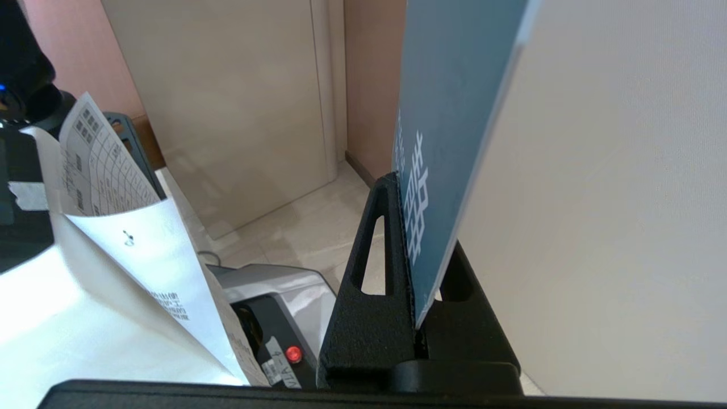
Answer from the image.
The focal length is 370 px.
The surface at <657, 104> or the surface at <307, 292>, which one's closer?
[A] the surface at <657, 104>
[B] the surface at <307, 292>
A
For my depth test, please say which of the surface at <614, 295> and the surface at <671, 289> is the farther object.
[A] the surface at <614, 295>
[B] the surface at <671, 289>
A
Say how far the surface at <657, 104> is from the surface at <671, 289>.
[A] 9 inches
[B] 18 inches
A
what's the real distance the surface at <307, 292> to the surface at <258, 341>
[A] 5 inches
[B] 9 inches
A
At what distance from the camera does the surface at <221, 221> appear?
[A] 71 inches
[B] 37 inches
B
